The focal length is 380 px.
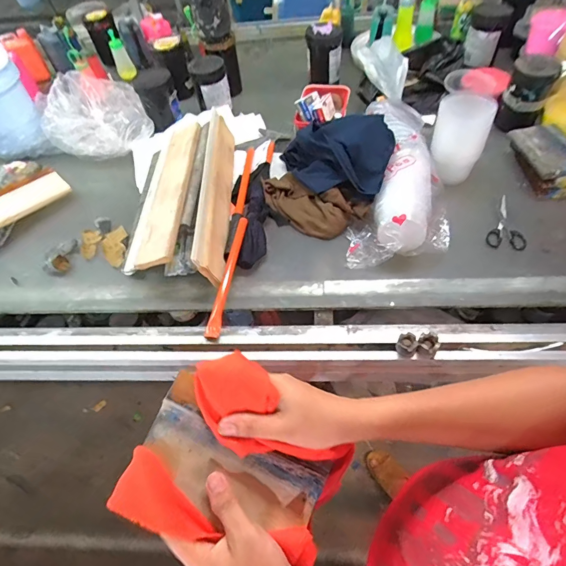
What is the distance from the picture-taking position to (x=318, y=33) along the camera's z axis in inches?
41.56

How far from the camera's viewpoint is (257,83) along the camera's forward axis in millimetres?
1189

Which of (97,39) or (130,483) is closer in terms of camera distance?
(130,483)

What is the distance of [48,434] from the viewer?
1378mm

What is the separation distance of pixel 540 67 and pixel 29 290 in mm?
1272

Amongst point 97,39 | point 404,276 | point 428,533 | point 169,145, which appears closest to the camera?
point 428,533

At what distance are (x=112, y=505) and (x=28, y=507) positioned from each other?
1.306 m

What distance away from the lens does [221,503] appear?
1.170ft

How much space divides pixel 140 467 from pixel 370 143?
2.503 ft

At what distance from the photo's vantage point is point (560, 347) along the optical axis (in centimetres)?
64.9

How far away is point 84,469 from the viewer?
135.6cm

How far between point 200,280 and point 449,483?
0.613 metres

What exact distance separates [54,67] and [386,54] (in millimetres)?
1124

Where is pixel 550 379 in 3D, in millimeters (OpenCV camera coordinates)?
(259, 94, 367)

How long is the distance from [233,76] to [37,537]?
1.594 meters

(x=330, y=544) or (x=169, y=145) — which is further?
(x=330, y=544)

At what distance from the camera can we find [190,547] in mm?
334

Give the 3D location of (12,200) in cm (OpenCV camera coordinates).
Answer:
(-68.1, -20.7, 95.5)

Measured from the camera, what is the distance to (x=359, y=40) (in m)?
1.224

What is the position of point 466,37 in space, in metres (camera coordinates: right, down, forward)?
(0.528, -0.707, 1.090)

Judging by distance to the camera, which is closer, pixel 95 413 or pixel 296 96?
pixel 296 96

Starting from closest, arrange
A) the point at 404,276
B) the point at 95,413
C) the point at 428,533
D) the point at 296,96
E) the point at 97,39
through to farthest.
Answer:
the point at 428,533 → the point at 404,276 → the point at 296,96 → the point at 97,39 → the point at 95,413

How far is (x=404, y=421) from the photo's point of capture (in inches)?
14.41
